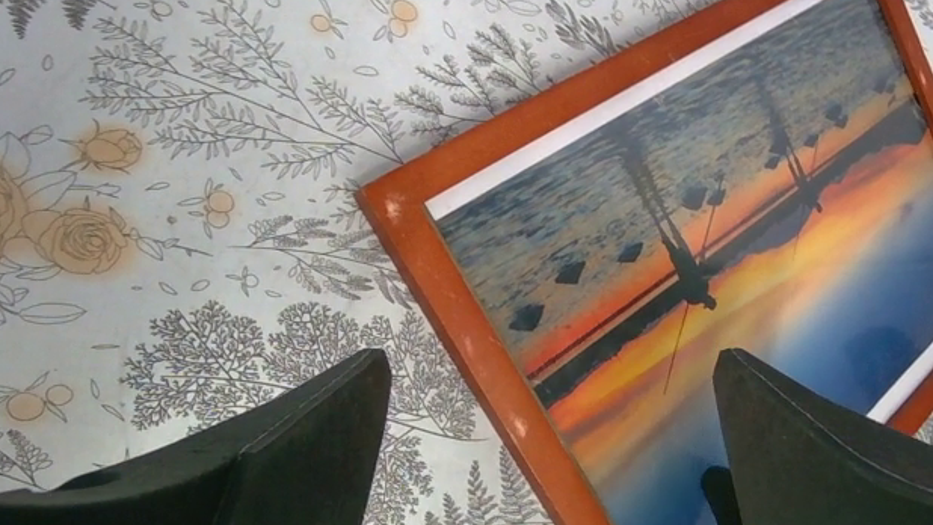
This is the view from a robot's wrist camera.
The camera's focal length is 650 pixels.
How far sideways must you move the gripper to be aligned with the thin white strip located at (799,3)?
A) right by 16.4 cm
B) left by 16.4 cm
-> A
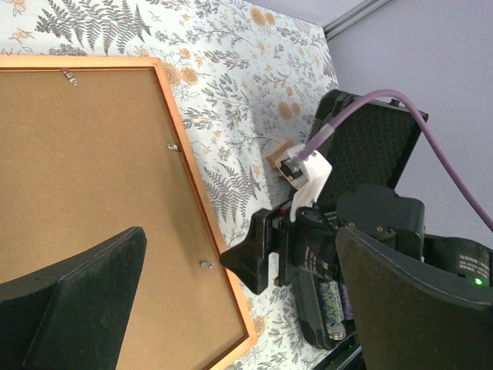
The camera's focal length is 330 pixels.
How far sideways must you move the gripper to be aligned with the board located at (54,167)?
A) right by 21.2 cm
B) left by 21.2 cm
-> B
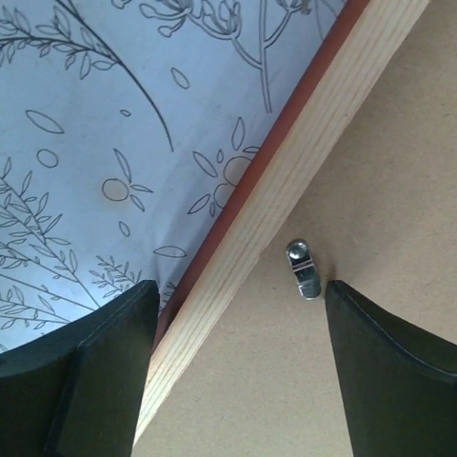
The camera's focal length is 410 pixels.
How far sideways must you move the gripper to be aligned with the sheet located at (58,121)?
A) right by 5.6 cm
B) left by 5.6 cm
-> B
